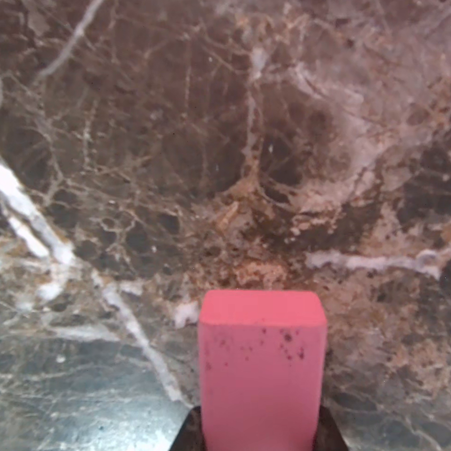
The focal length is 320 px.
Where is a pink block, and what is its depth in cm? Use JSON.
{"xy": [263, 330], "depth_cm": 7.5}
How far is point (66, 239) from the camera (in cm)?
9.7
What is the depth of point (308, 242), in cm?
9.8
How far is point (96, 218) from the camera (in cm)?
9.7
